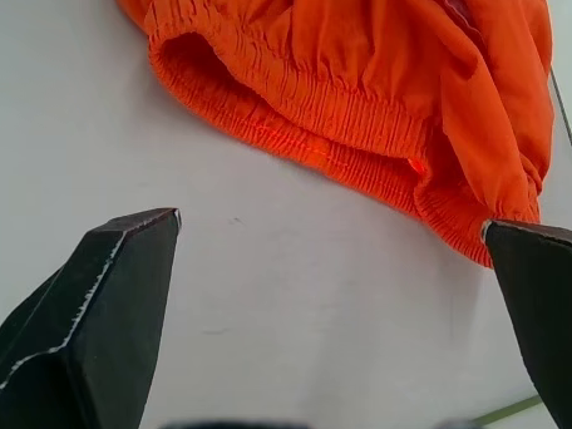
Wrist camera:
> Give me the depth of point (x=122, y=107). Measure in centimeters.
Point (x=122, y=107) sits about 18.0 centimeters away.
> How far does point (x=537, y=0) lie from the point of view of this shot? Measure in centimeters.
Point (x=537, y=0) sits about 19.5 centimeters away.
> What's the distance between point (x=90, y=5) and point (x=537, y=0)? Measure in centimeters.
That's roughly 17.8 centimeters.
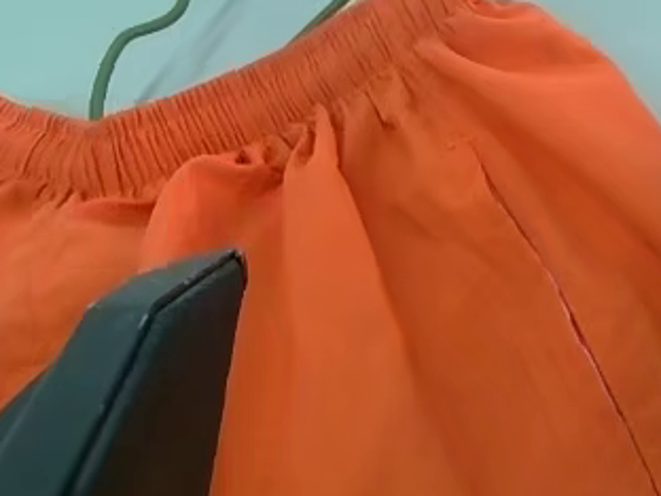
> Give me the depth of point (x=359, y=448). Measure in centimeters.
Point (x=359, y=448) sits about 20.5 centimeters away.
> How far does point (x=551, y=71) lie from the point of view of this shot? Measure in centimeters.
Point (x=551, y=71) sits about 24.2 centimeters away.
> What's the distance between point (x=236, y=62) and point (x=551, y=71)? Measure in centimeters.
That's roughly 14.2 centimeters.
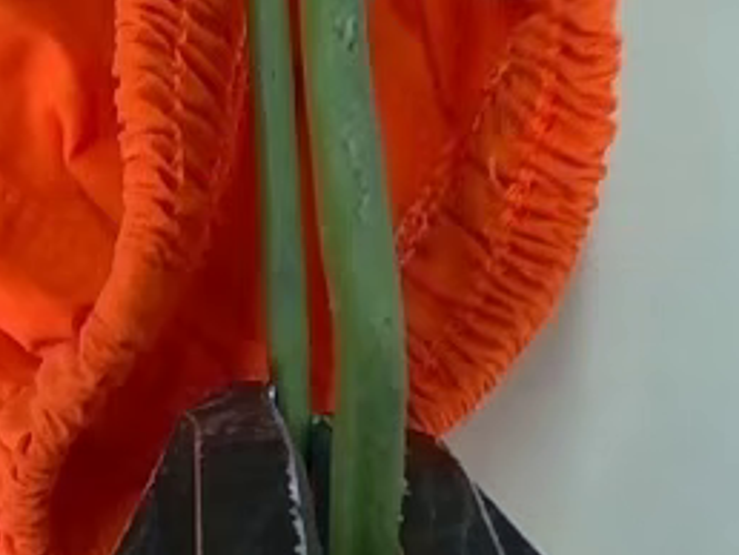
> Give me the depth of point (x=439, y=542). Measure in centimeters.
Point (x=439, y=542) sits about 7.0 centimeters away.
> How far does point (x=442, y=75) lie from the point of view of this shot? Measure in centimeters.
Point (x=442, y=75) sits about 10.9 centimeters away.
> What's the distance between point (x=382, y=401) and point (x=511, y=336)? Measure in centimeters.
That's roughly 3.9 centimeters.
